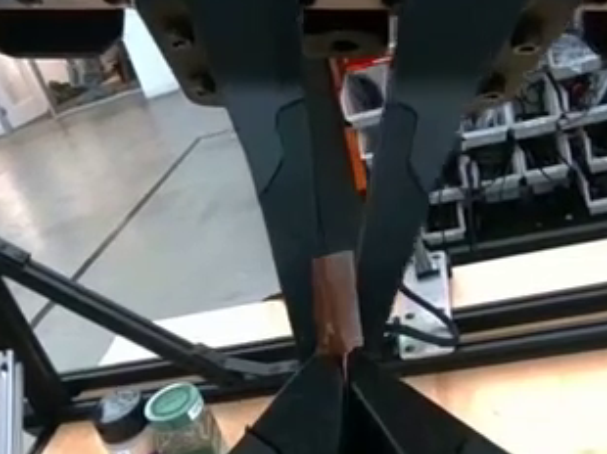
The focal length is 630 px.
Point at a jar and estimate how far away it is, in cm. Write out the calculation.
Position in the image: (179, 413)
Edges: (156, 447), (215, 420)
Size in the image = √((215 − 156)² + (447 − 420)²) = 65 px
True size ≈ 5.0 cm
Depth = focal length × true size ÷ size in the image = 630 × 5.0 ÷ 65 = 48.5 cm
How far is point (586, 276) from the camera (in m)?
0.63
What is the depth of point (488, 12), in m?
0.11
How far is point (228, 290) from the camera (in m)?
2.59
